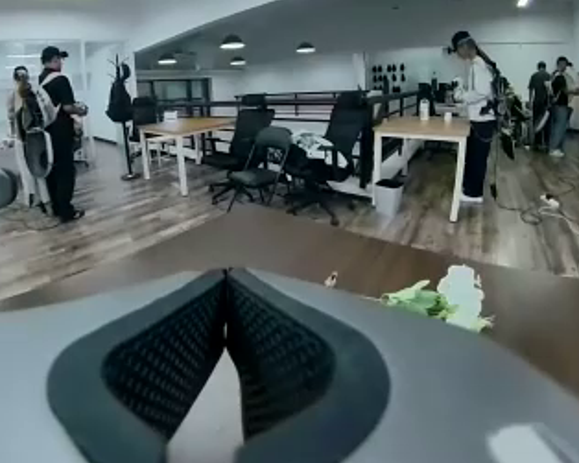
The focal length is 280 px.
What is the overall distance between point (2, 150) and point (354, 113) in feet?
15.311

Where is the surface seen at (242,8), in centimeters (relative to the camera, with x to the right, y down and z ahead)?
(-47.3, -262.3, 257.0)

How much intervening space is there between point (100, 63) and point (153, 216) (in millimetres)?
3946

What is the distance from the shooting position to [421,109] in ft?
8.935

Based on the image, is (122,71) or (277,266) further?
(122,71)

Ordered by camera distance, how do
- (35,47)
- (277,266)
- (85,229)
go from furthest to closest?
(35,47) > (85,229) > (277,266)

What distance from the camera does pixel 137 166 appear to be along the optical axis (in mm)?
4014

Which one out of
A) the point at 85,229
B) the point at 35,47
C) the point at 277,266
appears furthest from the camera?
the point at 35,47

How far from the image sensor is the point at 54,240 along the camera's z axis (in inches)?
77.30

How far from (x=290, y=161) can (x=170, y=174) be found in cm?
212.6

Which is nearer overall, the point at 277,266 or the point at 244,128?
the point at 277,266

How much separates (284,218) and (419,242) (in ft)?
5.305

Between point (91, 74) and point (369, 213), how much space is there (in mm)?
5397

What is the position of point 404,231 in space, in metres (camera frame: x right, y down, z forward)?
(0.929, 0.030, 2.314)

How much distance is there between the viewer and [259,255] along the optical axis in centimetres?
69.9

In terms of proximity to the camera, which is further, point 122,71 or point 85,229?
point 122,71

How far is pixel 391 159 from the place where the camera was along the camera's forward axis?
374.6cm

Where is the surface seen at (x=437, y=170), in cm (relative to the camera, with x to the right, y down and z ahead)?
(198.5, -69.3, 357.5)

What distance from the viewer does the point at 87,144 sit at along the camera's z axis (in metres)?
4.160

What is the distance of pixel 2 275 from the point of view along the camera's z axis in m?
1.462

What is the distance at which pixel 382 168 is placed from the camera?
3.467 metres

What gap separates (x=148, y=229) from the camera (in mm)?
2303

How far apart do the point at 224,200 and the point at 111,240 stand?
48.44 inches
